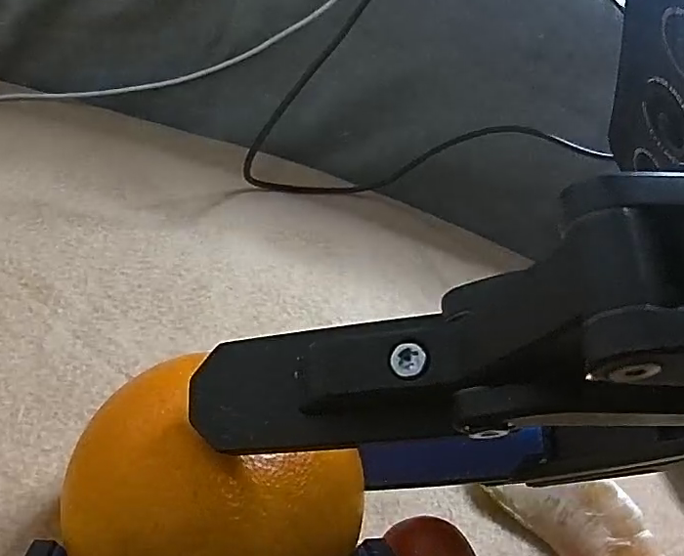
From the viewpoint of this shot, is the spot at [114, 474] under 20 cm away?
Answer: yep
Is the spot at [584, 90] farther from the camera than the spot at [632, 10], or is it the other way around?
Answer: spot at [584, 90]
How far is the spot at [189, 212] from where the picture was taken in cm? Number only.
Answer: 26.4
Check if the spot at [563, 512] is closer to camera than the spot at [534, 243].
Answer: yep
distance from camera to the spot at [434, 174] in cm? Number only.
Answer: 37.0
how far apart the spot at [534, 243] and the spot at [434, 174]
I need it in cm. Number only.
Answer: 9.0
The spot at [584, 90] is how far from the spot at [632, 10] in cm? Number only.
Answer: 24.6
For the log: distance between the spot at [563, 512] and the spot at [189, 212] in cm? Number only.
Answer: 19.8
